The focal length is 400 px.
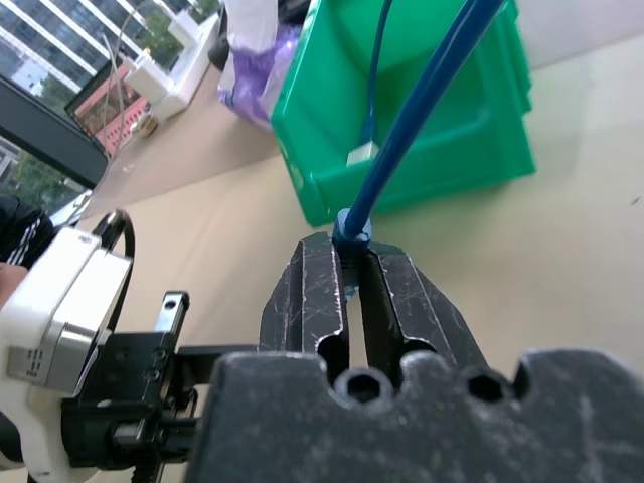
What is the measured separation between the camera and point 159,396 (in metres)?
0.155

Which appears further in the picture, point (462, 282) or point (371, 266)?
point (462, 282)

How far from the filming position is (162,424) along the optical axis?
0.158 m

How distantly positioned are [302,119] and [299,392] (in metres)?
0.196

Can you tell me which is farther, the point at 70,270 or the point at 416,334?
the point at 70,270

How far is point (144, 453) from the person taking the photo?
15.7cm

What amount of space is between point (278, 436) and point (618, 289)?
0.495ft

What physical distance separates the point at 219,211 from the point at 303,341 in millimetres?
318

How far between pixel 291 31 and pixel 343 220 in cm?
28.8

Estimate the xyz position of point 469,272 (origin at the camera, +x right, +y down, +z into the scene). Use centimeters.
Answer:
(6.9, 1.4, 17.9)

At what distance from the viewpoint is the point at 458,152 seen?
177 mm

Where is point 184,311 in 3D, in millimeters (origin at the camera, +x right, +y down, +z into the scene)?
(-69, 37, 210)

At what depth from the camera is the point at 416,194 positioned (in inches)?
7.76

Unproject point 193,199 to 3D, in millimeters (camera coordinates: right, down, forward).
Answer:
(-128, -44, 416)

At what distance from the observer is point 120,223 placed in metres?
0.188

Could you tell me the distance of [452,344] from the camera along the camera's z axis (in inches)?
2.45

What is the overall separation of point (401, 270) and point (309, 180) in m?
0.141

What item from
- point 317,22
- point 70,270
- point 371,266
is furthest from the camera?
point 317,22

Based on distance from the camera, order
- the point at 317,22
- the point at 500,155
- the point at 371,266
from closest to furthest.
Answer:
the point at 371,266 → the point at 500,155 → the point at 317,22

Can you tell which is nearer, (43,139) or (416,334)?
(416,334)

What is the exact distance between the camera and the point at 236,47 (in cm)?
35.3

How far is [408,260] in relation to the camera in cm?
8.3

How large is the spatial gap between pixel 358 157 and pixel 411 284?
17.7 centimetres
